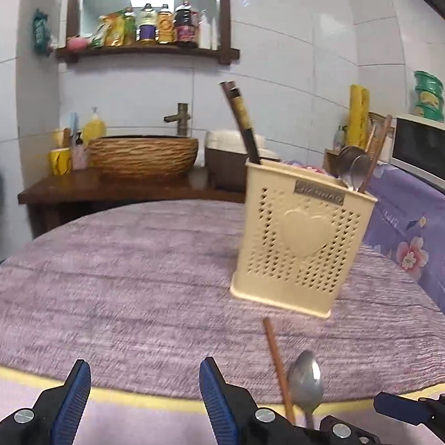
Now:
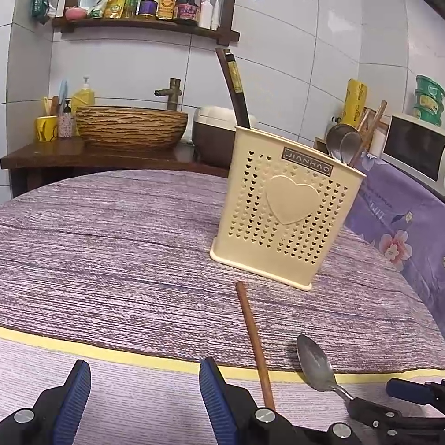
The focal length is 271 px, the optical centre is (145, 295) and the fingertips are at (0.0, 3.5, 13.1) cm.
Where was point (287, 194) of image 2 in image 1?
[301, 228]
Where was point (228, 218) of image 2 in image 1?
[246, 255]
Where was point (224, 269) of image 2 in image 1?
[245, 305]
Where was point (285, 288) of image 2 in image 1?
[304, 319]
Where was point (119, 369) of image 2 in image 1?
[147, 413]
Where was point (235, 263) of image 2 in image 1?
[255, 298]
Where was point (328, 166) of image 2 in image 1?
[340, 195]
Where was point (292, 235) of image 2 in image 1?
[309, 267]
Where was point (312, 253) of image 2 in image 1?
[329, 282]
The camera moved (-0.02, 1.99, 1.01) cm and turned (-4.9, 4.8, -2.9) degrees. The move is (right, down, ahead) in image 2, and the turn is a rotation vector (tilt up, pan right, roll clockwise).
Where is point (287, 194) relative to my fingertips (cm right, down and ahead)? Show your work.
In image 1: (301, 228)
Lens distortion: too large to triangulate
Estimated depth ≈ 22.7 cm
Right of the camera ≈ 13.9 cm
Down from the camera ≈ -9.9 cm
From the fingertips = (right, down, depth) - fingertips = (13.9, -9.9, 22.7) - (0.0, 3.5, 13.1) = (13.9, -13.4, 9.6) cm
Between the fingers? no
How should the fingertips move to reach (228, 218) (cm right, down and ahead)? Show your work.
In image 1: (246, 255)
Lens distortion: too large to triangulate
Estimated depth ≈ 27.0 cm
Right of the camera ≈ 8.8 cm
Down from the camera ≈ -8.2 cm
From the fingertips = (right, down, depth) - fingertips = (8.8, -8.2, 27.0) - (0.0, 3.5, 13.1) = (8.8, -11.7, 13.9) cm
Between the fingers? no
